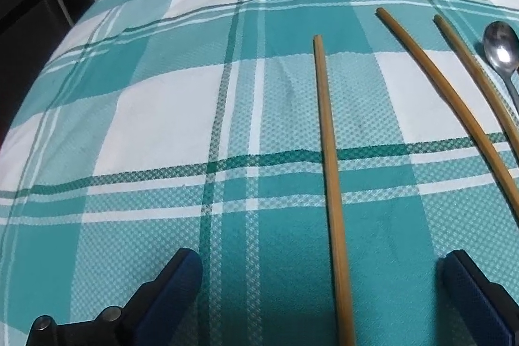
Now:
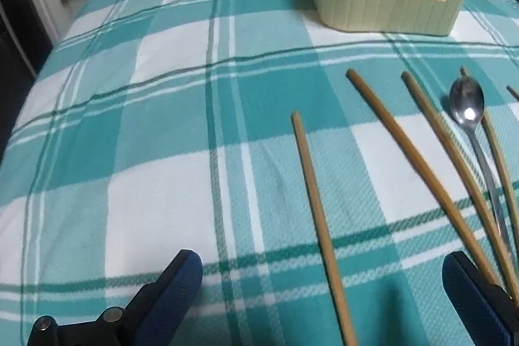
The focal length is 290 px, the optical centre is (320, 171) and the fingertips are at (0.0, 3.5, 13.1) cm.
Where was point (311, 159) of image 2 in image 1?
[327, 75]
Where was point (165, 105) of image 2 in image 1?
[191, 32]
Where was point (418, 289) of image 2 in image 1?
[436, 222]
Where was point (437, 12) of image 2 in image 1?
out of view
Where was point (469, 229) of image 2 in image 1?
[503, 165]
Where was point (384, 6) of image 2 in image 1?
out of view
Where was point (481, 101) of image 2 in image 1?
[518, 49]
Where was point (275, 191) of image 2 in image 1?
[283, 99]
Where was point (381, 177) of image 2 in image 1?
[403, 99]
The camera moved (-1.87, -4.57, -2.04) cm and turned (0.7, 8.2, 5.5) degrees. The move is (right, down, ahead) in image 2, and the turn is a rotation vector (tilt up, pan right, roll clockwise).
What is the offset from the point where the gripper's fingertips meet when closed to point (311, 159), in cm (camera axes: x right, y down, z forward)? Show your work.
In image 1: (327, 75)
Lens distortion: small
Corrected for the turn = (327, 75) rotated by (-0.7, -8.2, -5.5) degrees = (276, 80)
Parallax in y = 80 - 159 = -79 px
Pixels from centre = 80 - 171 = -91 px
Depth = (focal length · move down - pixels from centre · move ahead) / parallax = (290 · (-4.57) - (-91) · (-2.04)) / (-79) = (-1325.3 - 185.64) / (-79) = -1510.94 / (-79) = 19.1 cm
Right of the camera = (x - centre x) · depth / focal length = (311 - 320) · 19.1 / 290 = -0.6 cm
Down from the camera = (y - centre y) · depth / focal length = (159 - 171) · 19.1 / 290 = -0.8 cm
From the fingertips = (right, down, depth) - fingertips = (-0.6, -0.8, 19.1) - (0.0, 3.5, 13.1) = (-0.6, -4.3, 6.0) cm
Is that point where the fingertips would close? no
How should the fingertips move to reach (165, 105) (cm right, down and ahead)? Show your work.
In image 1: (191, 32)
Lens distortion: too large to triangulate
Depth ≈ 20.0 cm
Right of the camera ≈ -12.1 cm
Down from the camera ≈ -5.2 cm
From the fingertips = (right, down, depth) - fingertips = (-12.1, -5.2, 20.0) - (0.0, 3.5, 13.1) = (-12.1, -8.7, 6.9) cm
Is that point where the fingertips would close? no
